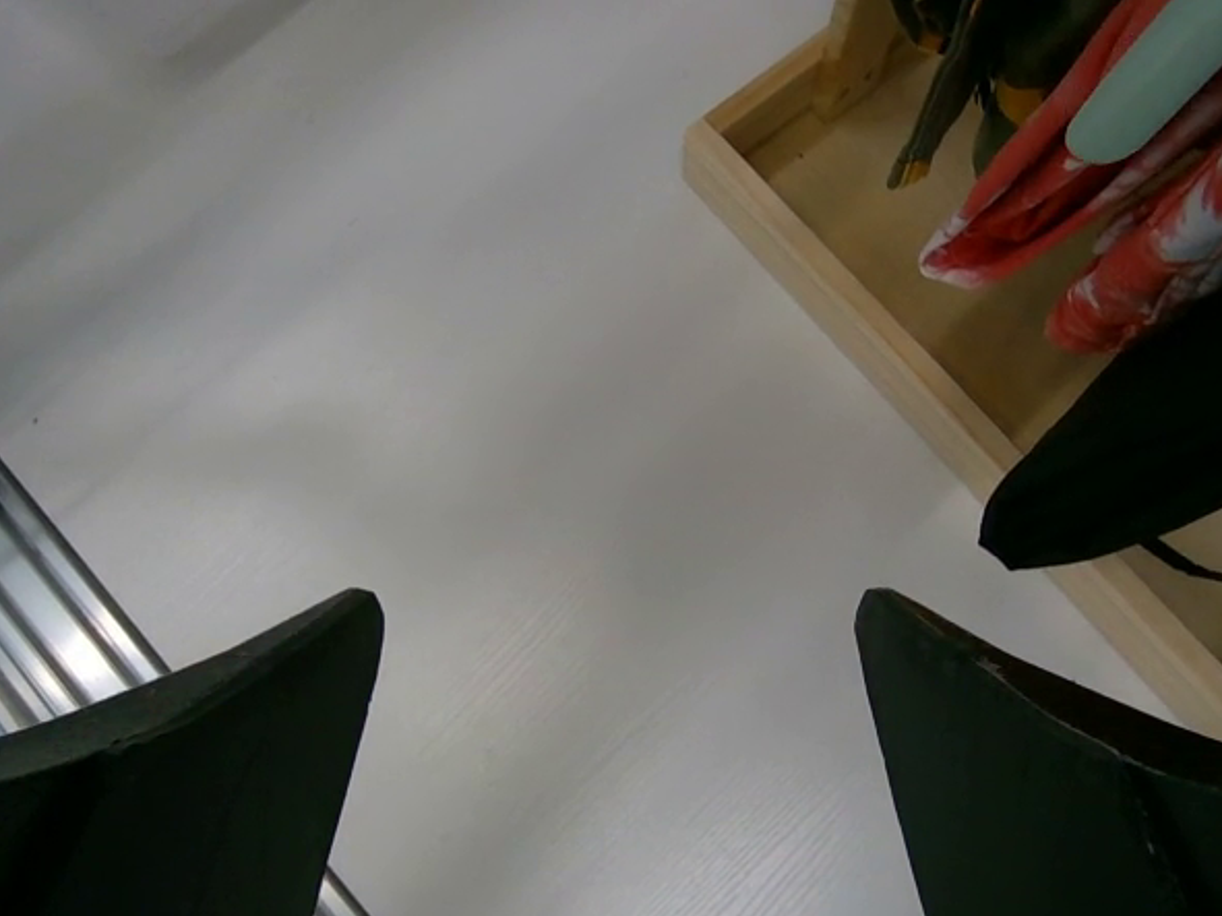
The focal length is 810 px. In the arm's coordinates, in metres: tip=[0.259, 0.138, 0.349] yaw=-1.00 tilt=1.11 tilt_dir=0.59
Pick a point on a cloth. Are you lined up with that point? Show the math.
Cloth: at (1039, 191)
Spot straight below the gripper: (638, 667)
Error right in the picture ~ 0.146 m
Error up in the picture ~ 0.159 m
Picture right, in the arm's axes = (cos(yaw), sin(yaw)) = (cos(-1.00), sin(-1.00)) = (0.540, -0.841)
Picture up, in the arm's axes = (-sin(yaw), cos(yaw)) = (0.841, 0.540)
Move = error right * picture right + error up * picture up = 0.146 * (0.540, -0.841) + 0.159 * (0.841, 0.540) = (0.213, -0.037) m
Goal = tip + move = (0.259, 0.138) + (0.213, -0.037) = (0.472, 0.101) m
Distance to move = sqrt(0.213**2 + (-0.037)**2) = 0.216 m
Lined up (within 0.02 m)? 0.216 >= 0.02, so no
